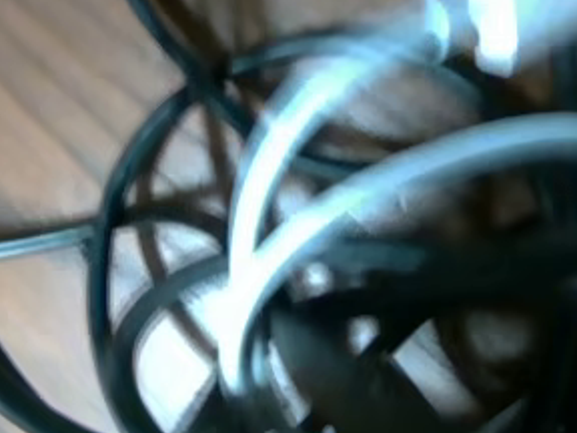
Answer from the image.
The camera sees the surface at (399, 89) at a depth of 112 mm.
Seen from the camera, the surface at (155, 33) lies at a depth of 128 mm.
The picture puts the surface at (167, 303) at a depth of 139 mm.
The camera depth at the surface at (201, 309) is 136 mm.
The surface at (305, 133) has a depth from the camera of 120 mm.
From the lens, the surface at (391, 91) is about 113 mm away.
The direct distance between the surface at (391, 91) and the surface at (201, 309) works out to 59 mm.
The surface at (399, 89) and the surface at (155, 33) sit about 50 mm from each other.
